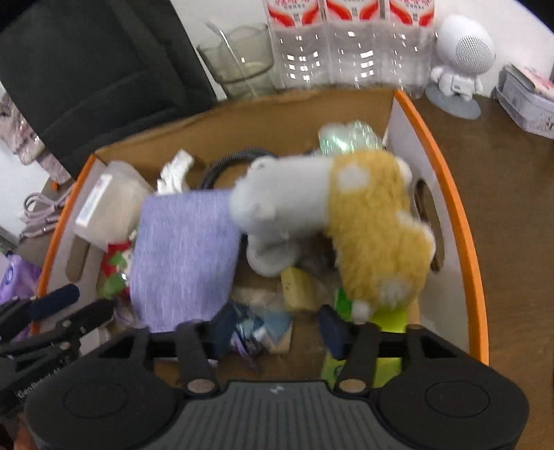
From this vantage point, how far off is the spot at (101, 96)?
[A] 14.4 inches
[B] 8.2 inches
=> [B] 8.2 inches
Please tell me the depth of the spot at (88, 168) as seen from the camera.
[A] 5.0 inches
[B] 8.7 inches
=> [B] 8.7 inches
Is the distance from the camera to the spot at (476, 156) smaller than the distance from the camera to the spot at (311, 210)?
[A] No
[B] Yes
=> [A] No
Can you estimate how far the spot at (101, 96) is from the spot at (311, 210)?
[A] 19.5 inches
[B] 6.3 inches
[C] 11.1 inches
[D] 34.2 inches
=> [C] 11.1 inches
How much distance separates the camera from the spot at (217, 77)?
[A] 10.1 inches
[B] 4.7 inches
[C] 21.6 inches
=> [A] 10.1 inches
